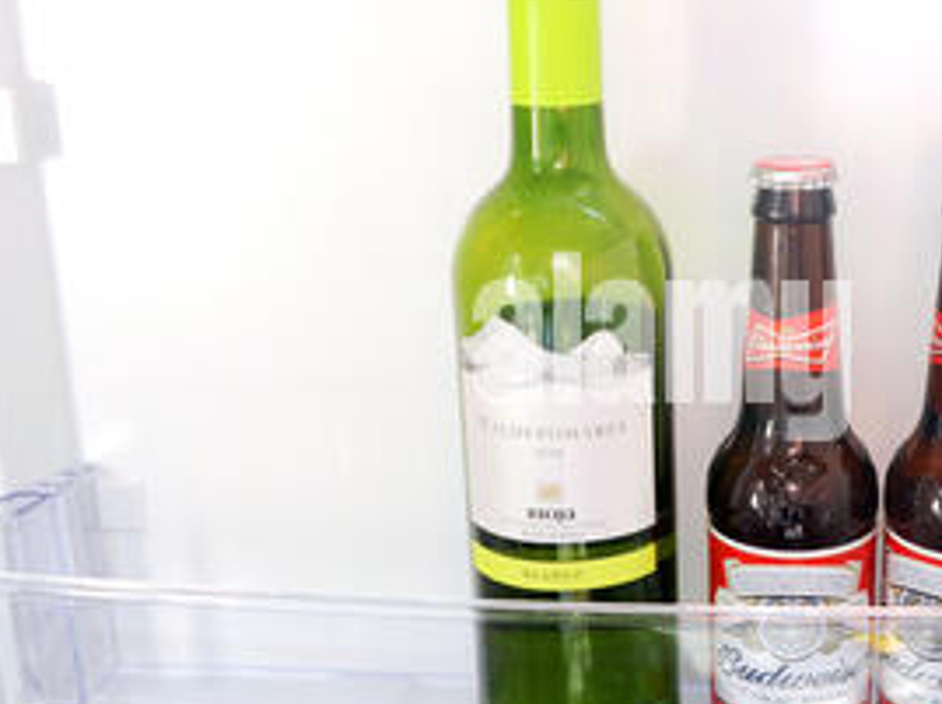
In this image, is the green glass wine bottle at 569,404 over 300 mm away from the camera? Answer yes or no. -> yes
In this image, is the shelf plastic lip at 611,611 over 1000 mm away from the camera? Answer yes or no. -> no
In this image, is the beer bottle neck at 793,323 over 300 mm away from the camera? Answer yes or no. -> yes
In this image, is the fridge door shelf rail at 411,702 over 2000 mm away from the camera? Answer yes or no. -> no
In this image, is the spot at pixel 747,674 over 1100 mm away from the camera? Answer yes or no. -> no
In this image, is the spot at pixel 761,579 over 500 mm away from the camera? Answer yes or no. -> yes
